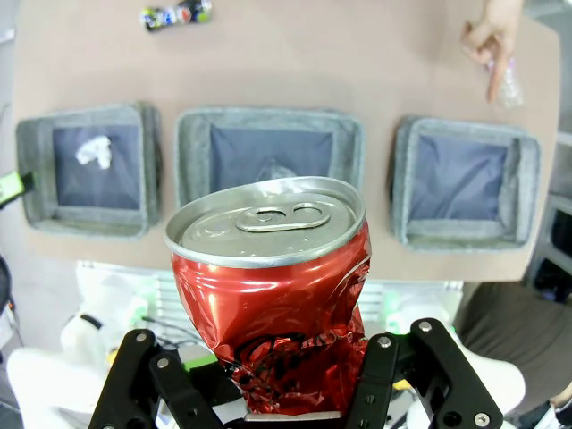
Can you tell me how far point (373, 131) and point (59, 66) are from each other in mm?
617

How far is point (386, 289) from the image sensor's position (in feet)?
2.600

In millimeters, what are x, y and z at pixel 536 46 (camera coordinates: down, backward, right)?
(-373, -469, 533)

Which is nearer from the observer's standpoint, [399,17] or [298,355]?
[298,355]

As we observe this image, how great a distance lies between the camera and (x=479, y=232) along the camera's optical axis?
1.918ft

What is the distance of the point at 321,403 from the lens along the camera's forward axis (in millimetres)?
106

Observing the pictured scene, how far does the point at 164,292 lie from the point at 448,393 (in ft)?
2.660

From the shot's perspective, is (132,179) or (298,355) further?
(132,179)

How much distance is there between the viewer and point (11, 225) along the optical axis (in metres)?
1.530

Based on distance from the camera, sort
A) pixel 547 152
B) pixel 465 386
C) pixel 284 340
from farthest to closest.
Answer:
pixel 547 152 > pixel 284 340 > pixel 465 386

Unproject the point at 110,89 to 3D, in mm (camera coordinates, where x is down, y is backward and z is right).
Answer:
(-243, -507, -319)

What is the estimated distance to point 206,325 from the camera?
0.108m

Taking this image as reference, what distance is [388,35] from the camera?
48.3 cm

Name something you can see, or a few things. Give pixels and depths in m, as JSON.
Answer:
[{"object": "red can", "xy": [273, 286], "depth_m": 0.099}]

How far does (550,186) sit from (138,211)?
1.895 m

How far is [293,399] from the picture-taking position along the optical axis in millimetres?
107

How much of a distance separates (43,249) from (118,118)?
368mm

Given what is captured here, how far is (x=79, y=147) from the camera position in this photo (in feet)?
1.750
